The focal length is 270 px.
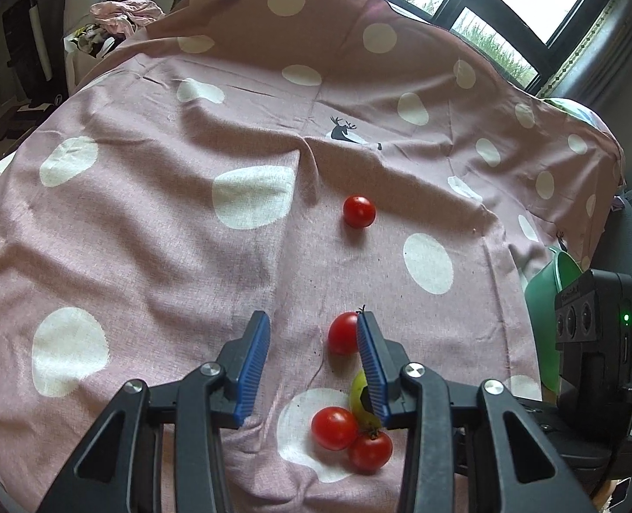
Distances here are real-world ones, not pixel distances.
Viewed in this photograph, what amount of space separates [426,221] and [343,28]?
39.0cm

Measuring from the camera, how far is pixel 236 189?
7.48 inches

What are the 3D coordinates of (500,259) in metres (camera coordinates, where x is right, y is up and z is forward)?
(0.219, -0.005, 0.266)

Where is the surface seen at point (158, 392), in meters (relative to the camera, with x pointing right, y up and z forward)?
(-0.048, -0.042, 0.064)

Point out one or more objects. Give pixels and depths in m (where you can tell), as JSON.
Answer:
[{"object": "pink spotted cloth", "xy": [150, 237], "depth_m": 0.161}, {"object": "green tomato", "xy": [356, 394], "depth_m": 0.146}, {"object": "green bowl", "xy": [551, 307]}, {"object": "stemmed tomato", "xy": [343, 334], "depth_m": 0.167}]

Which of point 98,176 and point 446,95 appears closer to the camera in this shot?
point 98,176

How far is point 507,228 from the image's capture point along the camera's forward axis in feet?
1.186

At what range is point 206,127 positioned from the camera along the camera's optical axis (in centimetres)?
22.2

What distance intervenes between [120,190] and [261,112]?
0.190m

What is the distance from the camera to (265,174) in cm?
20.0

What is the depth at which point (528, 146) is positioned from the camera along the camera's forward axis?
0.451m

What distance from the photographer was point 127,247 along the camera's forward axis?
15.7 cm

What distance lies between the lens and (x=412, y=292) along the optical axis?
9.07 inches

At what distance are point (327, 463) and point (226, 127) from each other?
0.921 ft

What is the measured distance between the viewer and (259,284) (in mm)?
154

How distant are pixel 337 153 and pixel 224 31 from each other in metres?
0.356

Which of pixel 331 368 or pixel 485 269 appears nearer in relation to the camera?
pixel 331 368
